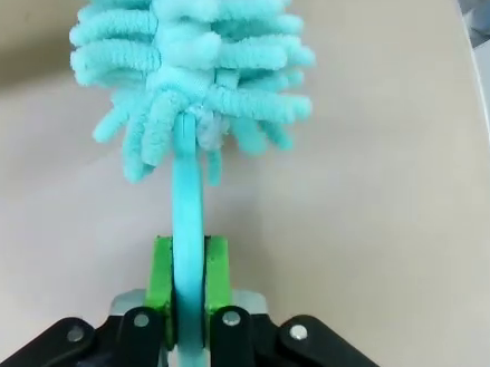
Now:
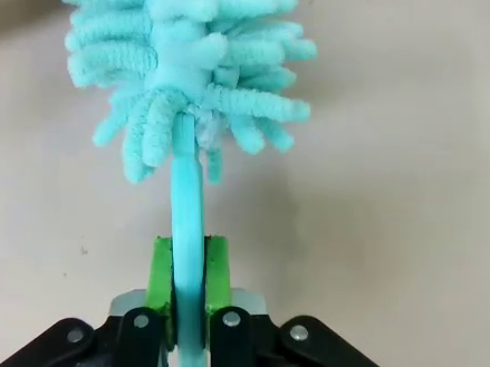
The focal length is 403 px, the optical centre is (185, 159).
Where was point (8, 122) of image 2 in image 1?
[0, 183]
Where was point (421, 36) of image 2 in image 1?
[413, 113]
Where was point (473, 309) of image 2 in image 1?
[459, 359]
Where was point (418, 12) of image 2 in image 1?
[410, 91]
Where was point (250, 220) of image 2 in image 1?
[254, 290]
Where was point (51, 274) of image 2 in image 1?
hidden
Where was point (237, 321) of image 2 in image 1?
on the gripper
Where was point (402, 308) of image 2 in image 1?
[395, 365]
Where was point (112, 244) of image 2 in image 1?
hidden
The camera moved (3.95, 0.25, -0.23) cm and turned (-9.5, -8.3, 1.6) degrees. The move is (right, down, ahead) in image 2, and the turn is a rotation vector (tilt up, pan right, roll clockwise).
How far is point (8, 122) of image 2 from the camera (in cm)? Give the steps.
In image 1: (0, 183)
Lens distortion: too large to triangulate
Depth by eye ≈ 26.8 cm
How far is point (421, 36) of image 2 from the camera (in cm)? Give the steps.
In image 1: (413, 113)
Lens distortion: too large to triangulate
Depth by eye ≈ 20.5 cm
